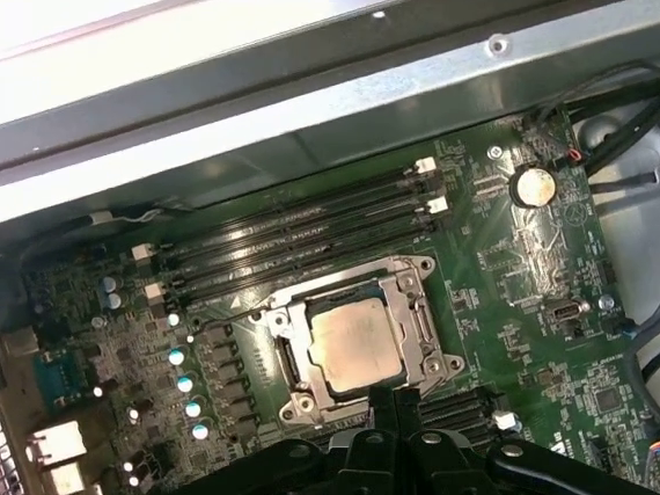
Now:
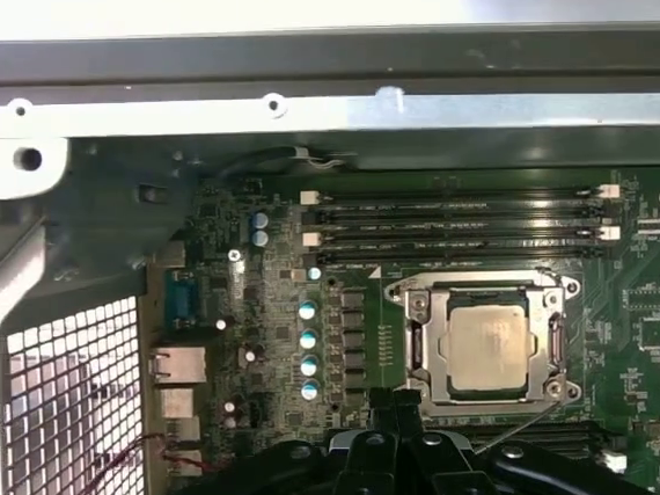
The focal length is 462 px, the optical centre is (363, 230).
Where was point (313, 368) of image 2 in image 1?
[197, 408]
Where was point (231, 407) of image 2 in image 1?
[129, 466]
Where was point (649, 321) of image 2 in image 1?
[511, 276]
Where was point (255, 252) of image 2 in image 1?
[117, 313]
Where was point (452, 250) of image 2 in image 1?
[300, 261]
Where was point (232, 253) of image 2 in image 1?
[95, 321]
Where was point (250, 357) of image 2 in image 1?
[134, 414]
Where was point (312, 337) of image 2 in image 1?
[187, 380]
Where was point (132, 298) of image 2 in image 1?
out of view
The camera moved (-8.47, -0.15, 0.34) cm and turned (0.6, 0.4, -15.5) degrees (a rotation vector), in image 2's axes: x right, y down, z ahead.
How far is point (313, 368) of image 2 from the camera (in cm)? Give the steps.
Same point in image 1: (197, 408)
Lens distortion: small
Without the rotation = (197, 408) rotated by (-0.6, -0.4, 15.5) degrees = (150, 362)
Parallax in x = 150 - 313 = -163 px
Pixels from centre = 150 - 363 = -213 px
Depth = (focal length · move right - pixels from centre · move ahead) / parallax = (462 · (-8.47) - (-213) · 0.34) / (-163) = (-3913.14 - (-72.42)) / (-163) = -3840.72 / (-163) = 23.6 cm
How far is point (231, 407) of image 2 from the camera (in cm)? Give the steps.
Same point in image 1: (129, 466)
Lens distortion: small
Without the rotation = (129, 466) rotated by (-0.6, -0.4, 15.5) degrees = (68, 401)
Parallax in x = 68 - 231 = -163 px
Pixels from centre = 68 - 363 = -295 px
Depth = (focal length · move right - pixels from centre · move ahead) / parallax = (462 · (-8.47) - (-295) · 0.34) / (-163) = (-3913.14 - (-100.3)) / (-163) = -3812.84 / (-163) = 23.4 cm
